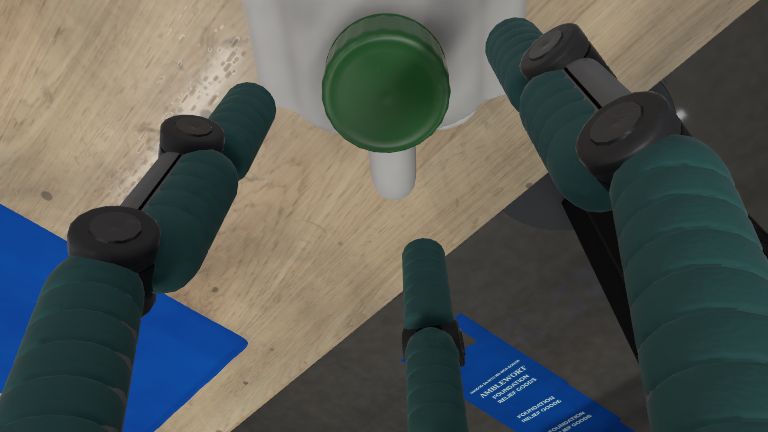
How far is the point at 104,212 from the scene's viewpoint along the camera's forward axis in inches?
3.84

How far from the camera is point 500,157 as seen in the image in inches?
20.89

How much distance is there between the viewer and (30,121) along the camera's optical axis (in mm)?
512

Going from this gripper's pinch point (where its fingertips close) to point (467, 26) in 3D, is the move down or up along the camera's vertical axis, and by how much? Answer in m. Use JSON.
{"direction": "up", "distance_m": 0.059}

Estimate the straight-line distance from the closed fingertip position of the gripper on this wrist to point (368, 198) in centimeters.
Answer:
39.3

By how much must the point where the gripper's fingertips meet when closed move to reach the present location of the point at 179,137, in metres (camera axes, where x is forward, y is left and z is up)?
(-0.041, 0.051, 0.001)

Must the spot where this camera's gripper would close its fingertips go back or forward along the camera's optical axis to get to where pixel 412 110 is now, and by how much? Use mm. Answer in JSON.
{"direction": "forward", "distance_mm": 30}

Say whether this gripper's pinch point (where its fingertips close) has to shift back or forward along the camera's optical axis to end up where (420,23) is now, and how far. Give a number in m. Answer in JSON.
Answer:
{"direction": "forward", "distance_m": 0.033}

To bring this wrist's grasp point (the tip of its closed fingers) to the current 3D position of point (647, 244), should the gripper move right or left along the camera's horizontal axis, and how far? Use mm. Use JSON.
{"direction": "right", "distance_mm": 29}

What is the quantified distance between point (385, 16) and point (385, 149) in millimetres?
48

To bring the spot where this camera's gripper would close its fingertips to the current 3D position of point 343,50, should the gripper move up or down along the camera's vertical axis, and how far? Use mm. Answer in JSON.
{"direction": "up", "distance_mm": 39}

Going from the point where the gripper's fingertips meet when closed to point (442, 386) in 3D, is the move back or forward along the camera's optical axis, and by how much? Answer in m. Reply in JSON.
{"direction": "back", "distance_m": 0.023}

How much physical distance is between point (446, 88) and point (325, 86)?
4.3 centimetres

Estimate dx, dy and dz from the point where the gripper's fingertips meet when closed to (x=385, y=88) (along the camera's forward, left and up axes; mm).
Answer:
(26, 3, 28)

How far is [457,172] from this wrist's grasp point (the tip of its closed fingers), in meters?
0.382

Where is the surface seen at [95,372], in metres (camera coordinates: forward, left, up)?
(0.075, 0.040, -0.022)

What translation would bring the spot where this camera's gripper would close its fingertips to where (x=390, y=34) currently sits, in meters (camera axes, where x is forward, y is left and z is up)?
(0.015, 0.001, 0.044)

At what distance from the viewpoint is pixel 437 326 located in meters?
0.169

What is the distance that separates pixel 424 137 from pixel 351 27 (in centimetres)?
4.8

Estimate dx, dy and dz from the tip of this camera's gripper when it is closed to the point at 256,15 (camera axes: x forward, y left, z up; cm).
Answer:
(6.5, 5.8, 6.9)
